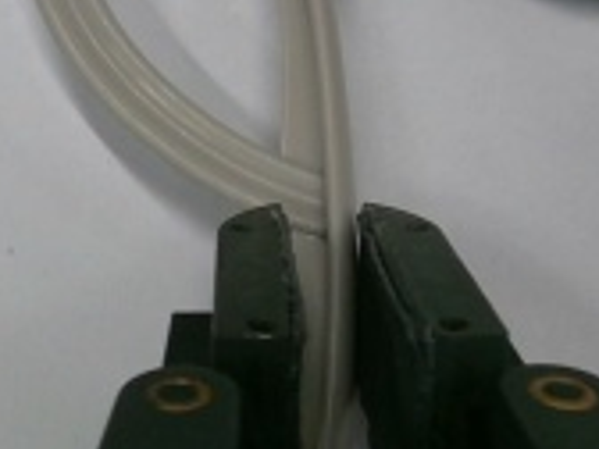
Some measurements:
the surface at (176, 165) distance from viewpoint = 9.8 cm
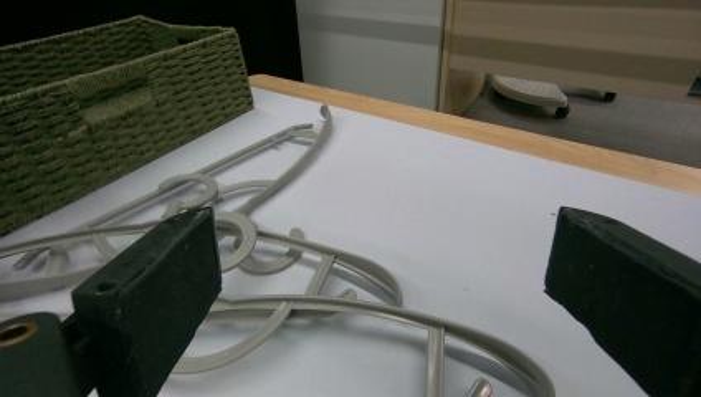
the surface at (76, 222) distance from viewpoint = 37.1 cm
